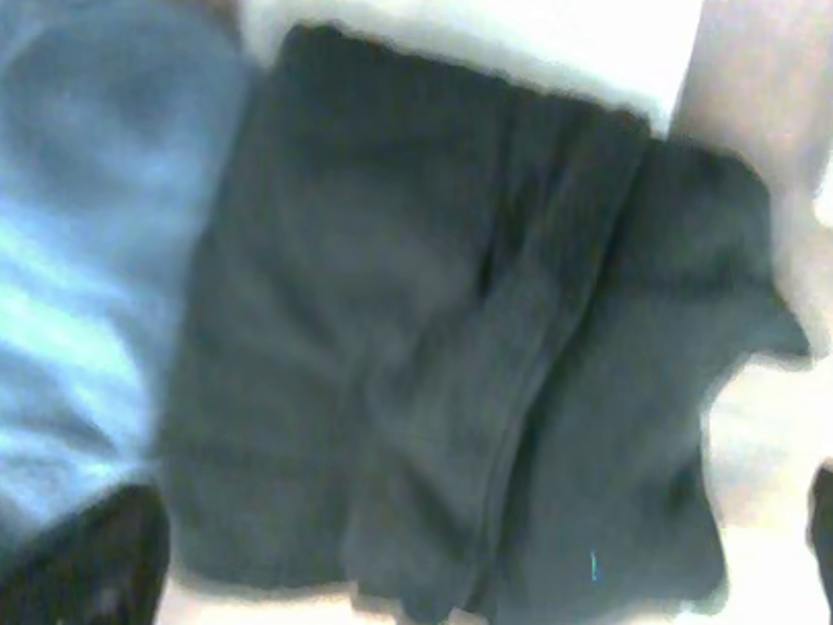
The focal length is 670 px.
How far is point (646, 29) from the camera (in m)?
0.173
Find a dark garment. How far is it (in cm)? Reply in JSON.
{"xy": [486, 301], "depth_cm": 16.0}
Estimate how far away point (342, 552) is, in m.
0.183
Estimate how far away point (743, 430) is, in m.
0.196
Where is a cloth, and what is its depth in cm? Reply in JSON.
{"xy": [60, 105], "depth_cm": 16.6}
